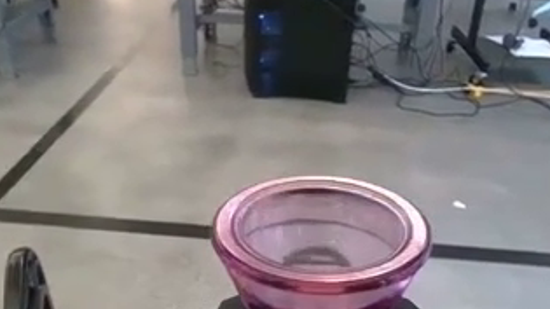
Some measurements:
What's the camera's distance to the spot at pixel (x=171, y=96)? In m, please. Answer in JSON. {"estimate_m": 2.449}
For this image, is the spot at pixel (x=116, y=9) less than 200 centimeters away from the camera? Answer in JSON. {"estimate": false}
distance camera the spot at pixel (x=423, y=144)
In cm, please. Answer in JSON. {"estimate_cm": 207.6}
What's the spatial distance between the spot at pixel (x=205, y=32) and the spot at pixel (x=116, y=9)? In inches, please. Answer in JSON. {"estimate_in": 29.8}
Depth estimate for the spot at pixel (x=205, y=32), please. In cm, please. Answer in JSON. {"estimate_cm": 306.0}
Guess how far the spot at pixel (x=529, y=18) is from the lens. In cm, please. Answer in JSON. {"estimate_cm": 288.1}
